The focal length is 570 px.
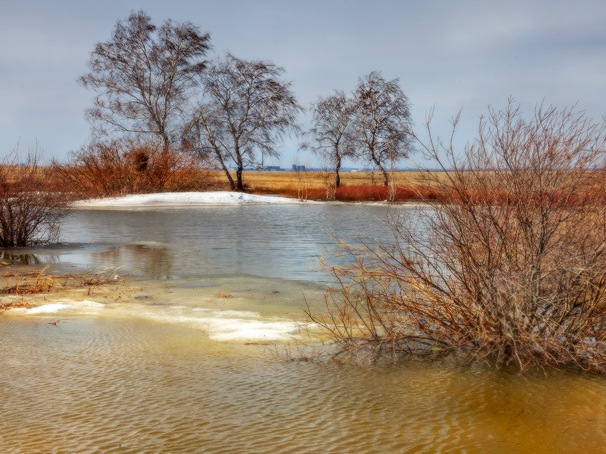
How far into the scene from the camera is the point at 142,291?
876 centimetres

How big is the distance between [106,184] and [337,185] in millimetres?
16395

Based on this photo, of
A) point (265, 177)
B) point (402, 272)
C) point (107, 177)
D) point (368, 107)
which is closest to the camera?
point (402, 272)

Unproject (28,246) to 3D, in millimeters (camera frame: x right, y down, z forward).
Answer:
(-6889, 483, 14282)

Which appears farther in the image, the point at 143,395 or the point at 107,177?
the point at 107,177

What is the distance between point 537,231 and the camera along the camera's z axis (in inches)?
198

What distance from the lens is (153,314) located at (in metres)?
7.24

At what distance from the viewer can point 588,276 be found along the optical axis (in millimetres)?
4883

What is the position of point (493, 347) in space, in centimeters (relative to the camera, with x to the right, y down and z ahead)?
(174, 111, 516)

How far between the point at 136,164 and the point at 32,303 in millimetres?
26150

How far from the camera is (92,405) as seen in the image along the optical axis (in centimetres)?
437

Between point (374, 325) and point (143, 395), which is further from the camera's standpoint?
point (374, 325)

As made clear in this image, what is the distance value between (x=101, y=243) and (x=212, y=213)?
10141 mm

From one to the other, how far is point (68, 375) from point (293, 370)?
1.98 m

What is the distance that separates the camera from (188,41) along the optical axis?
115 feet

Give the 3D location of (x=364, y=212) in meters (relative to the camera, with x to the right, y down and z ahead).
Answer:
(2.88, -0.68, 26.28)

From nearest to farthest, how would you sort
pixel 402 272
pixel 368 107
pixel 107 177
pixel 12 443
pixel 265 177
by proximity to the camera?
1. pixel 12 443
2. pixel 402 272
3. pixel 107 177
4. pixel 368 107
5. pixel 265 177

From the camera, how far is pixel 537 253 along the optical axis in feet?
16.5

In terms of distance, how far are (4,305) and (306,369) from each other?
183 inches

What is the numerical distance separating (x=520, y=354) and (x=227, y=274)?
6.17m

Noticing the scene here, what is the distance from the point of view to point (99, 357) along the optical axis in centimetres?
551

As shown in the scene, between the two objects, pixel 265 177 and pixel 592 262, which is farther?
pixel 265 177

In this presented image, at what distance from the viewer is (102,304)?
7754mm
